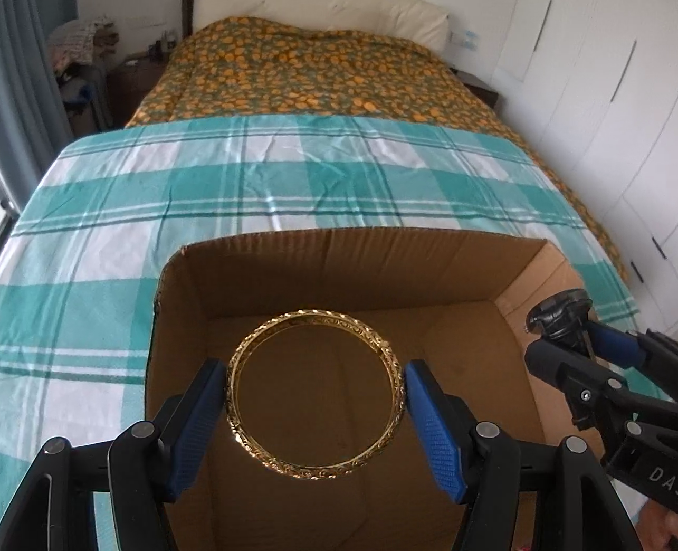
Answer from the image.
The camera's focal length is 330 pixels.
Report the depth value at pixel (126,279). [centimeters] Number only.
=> 25.0
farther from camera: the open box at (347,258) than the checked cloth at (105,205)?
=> no
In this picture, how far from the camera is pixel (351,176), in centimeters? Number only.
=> 39.1
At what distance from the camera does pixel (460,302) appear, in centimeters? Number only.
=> 29.0
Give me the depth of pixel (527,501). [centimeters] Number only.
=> 18.4
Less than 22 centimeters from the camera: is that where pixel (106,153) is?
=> no
